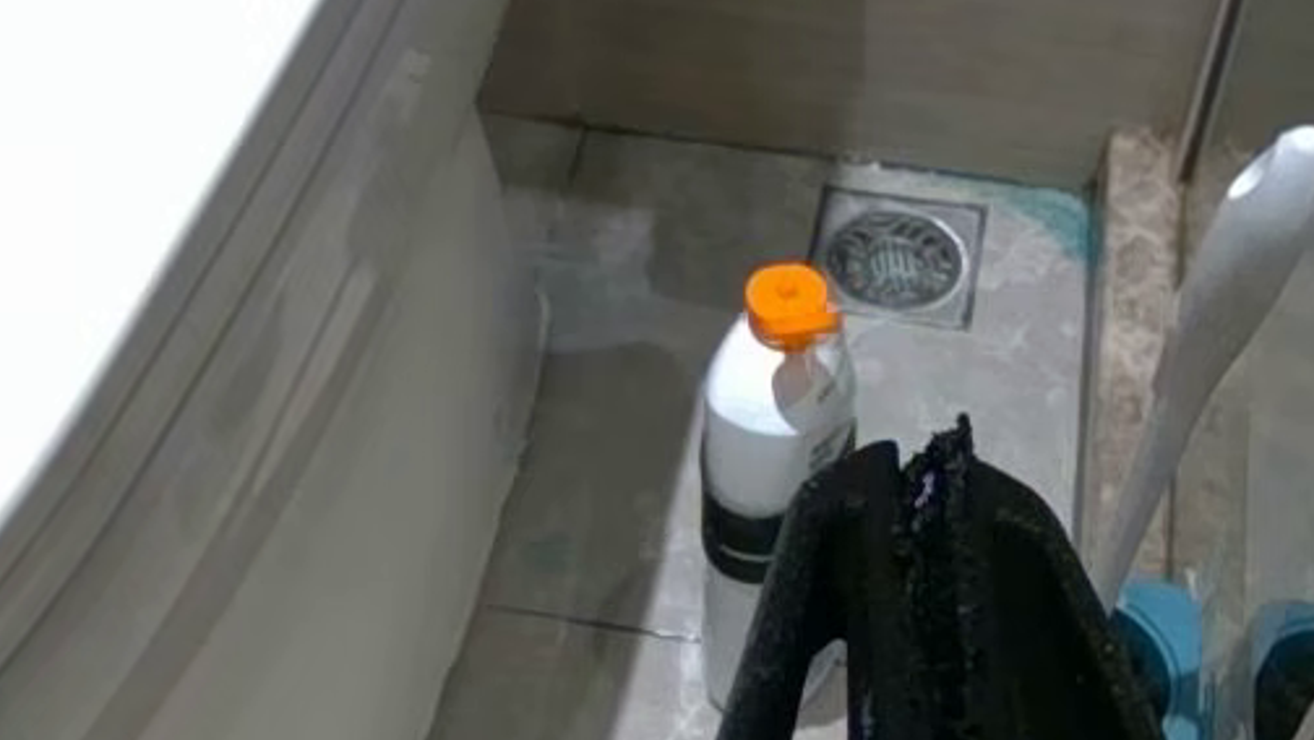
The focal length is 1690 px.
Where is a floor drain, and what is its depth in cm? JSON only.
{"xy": [887, 241], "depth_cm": 99.5}
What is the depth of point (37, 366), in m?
0.377
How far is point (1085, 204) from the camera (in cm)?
101.3
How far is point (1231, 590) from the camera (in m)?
0.599
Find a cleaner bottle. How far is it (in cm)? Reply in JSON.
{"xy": [783, 384], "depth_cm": 63.5}
